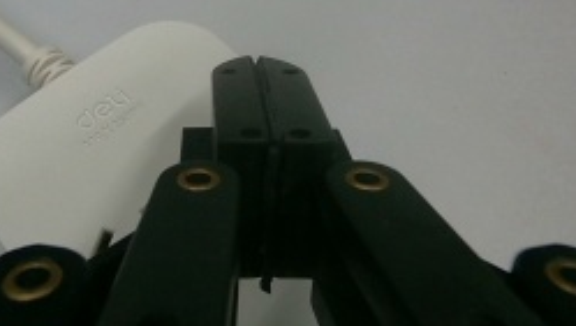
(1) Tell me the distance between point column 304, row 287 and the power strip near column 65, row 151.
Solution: ~2.2 in
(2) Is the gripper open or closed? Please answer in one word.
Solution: Closed
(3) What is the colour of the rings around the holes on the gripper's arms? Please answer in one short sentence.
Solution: The rings are a brass or gold colour.
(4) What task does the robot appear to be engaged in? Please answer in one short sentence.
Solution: The gripper appears to be positioned near a white corded device on a pale surface, although the exact task is not clear.
